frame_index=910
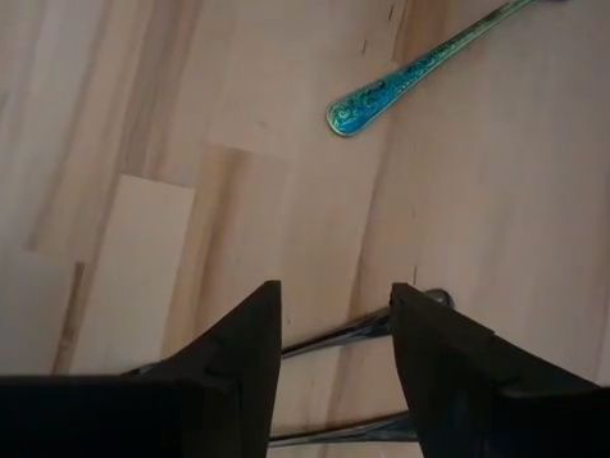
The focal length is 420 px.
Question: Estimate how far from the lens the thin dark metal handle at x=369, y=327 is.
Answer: Depth: 218 millimeters.

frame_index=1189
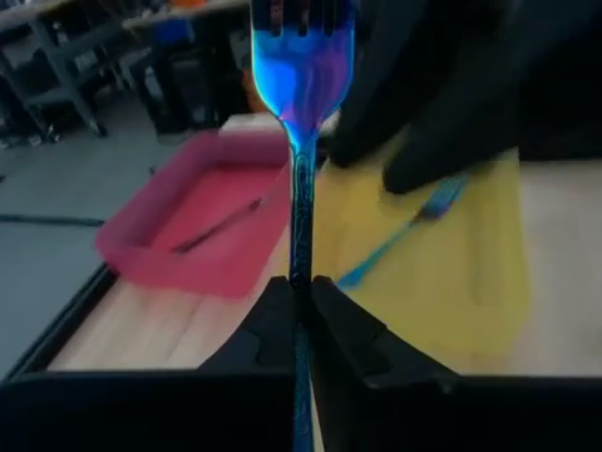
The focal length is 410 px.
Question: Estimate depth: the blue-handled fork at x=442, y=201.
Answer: Around 459 millimeters.

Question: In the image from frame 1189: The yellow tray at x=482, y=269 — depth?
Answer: Somewhere near 380 millimeters.

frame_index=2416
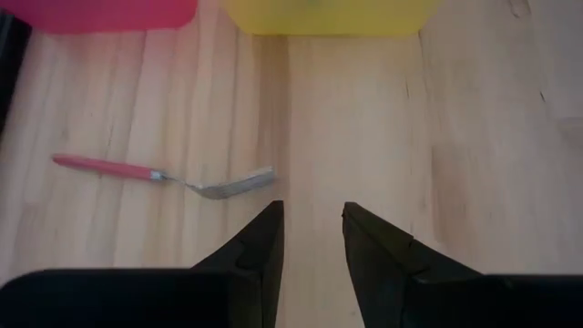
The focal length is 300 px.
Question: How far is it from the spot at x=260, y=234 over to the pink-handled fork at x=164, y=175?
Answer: About 191 millimeters.

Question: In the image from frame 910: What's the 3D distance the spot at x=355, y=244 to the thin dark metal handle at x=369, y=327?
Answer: They're about 45 millimeters apart.

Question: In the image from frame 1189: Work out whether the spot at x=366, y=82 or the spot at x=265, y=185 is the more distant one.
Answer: I'd go with the spot at x=265, y=185.

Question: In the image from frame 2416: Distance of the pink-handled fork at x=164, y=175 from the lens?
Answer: The pink-handled fork at x=164, y=175 sits about 240 millimeters away.

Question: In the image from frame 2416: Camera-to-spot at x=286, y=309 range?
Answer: 211 millimeters, roughly.

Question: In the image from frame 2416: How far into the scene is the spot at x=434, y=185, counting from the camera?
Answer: It's about 222 millimeters away.

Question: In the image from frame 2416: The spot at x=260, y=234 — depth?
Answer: 76 millimeters.

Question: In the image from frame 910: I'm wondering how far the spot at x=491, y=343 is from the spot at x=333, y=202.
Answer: Around 155 millimeters, point to point.

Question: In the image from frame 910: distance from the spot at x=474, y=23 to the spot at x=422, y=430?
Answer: roughly 226 millimeters

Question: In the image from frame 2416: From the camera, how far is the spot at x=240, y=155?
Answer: Roughly 245 millimeters.

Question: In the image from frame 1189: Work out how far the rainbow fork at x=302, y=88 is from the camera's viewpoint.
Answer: 97 millimeters or so.

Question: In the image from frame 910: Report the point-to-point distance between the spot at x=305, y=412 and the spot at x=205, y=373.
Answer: 174 millimeters or so.

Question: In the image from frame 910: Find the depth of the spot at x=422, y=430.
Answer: Around 86 millimeters.

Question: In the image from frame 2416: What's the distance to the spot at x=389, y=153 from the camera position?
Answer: Close to 232 millimeters.

